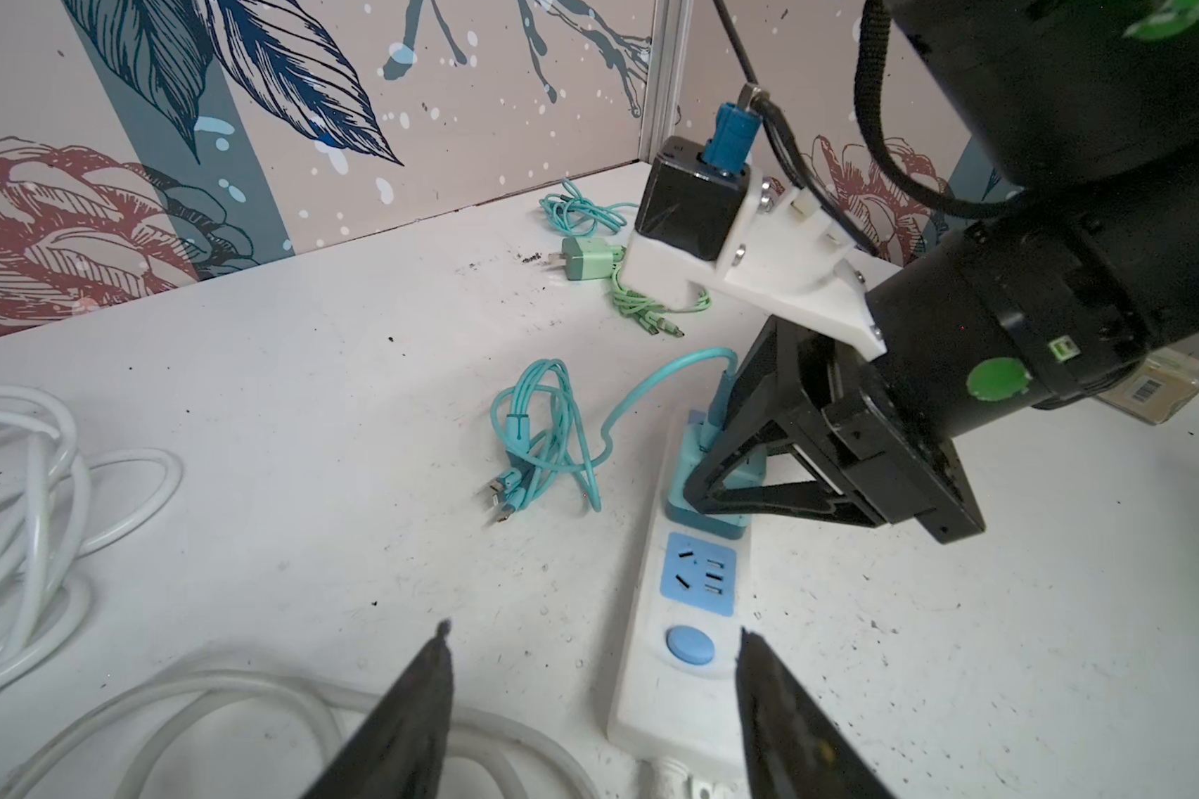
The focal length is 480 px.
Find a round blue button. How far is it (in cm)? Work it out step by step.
Position in the image: (688, 641)
Opposite edges: (667, 633), (713, 657)
Apparent span = √((713 − 667)² + (657 − 633)²) = 52 px
Real span ≈ 2.1 cm
Depth = focal length × real span / apparent span = 480 × 2.1 / 52 = 19.4 cm
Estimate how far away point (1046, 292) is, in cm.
13.1
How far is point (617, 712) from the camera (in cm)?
18.9
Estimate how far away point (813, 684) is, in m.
0.222
